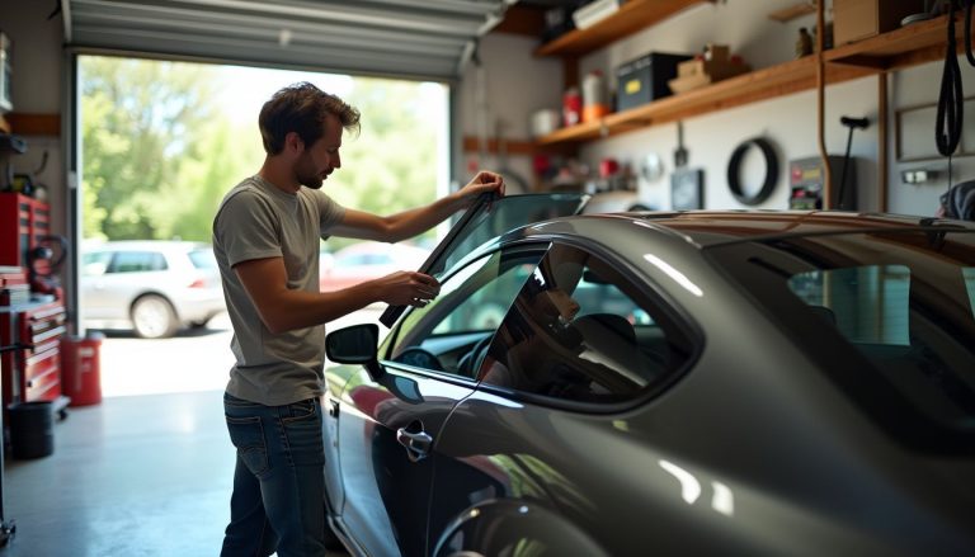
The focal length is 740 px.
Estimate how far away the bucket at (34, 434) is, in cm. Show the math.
Edges: (30, 402), (30, 460)
Actual size ~ 33.0 cm
Apparent size = 460 - 402 = 58 px
Depth = focal length * actual size / apparent size = 740 * 33.0 / 58 = 421.0 cm
